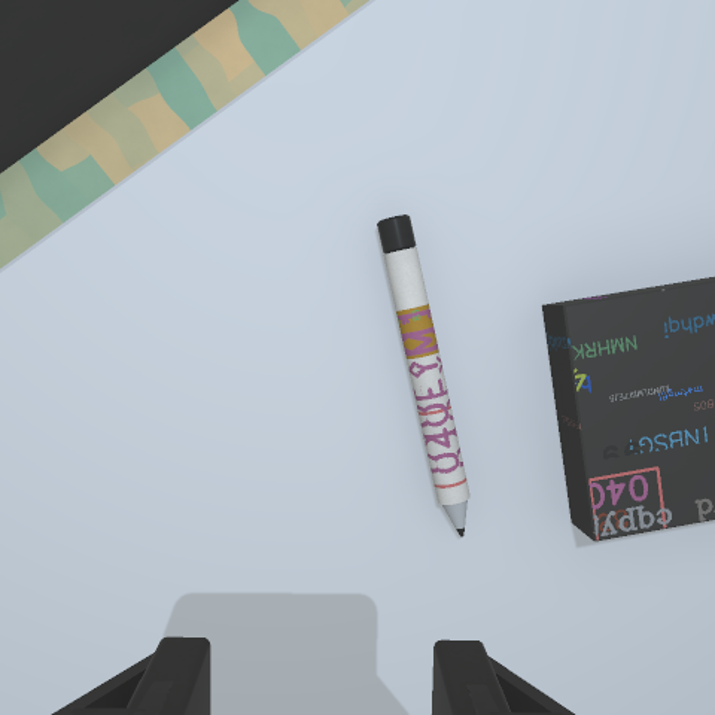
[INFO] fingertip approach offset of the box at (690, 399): 19.4 centimetres
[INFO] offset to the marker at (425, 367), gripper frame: 3.9 centimetres to the right; 2.4 centimetres up; 20.1 centimetres forward
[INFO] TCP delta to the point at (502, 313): 7.4 centimetres to the right; 4.6 centimetres up; 21.8 centimetres forward
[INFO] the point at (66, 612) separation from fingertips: 25.1 centimetres
